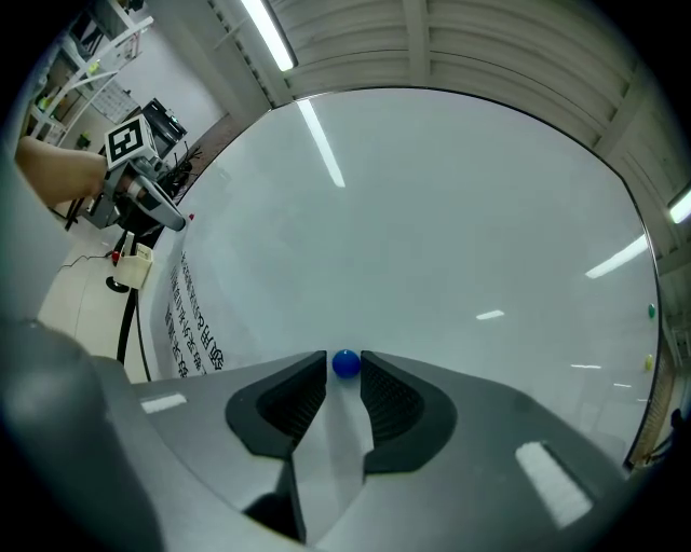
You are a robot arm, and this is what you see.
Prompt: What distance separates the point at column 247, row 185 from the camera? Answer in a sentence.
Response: The camera sees the point at column 247, row 185 at a depth of 8.8 in.

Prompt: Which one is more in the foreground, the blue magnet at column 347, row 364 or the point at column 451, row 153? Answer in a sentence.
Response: Looking at the blue magnet at column 347, row 364 and the point at column 451, row 153, the camera sits closer to the blue magnet at column 347, row 364.

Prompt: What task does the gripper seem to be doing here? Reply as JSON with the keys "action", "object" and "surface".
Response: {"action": "placing or removing", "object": "small blue round item", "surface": "whiteboard"}

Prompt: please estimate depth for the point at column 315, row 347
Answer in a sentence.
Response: The distance from the camera to the point at column 315, row 347 is 4.3 in.

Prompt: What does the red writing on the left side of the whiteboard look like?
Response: The writing on the left side of the whiteboard is black, not red.

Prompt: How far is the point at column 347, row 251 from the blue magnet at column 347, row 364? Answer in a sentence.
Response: A straight line from the point at column 347, row 251 to the blue magnet at column 347, row 364 would be 3.4 in long.

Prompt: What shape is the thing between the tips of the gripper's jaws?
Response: Round, like a ball or disc

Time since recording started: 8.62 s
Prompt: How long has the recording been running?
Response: 8.62 s

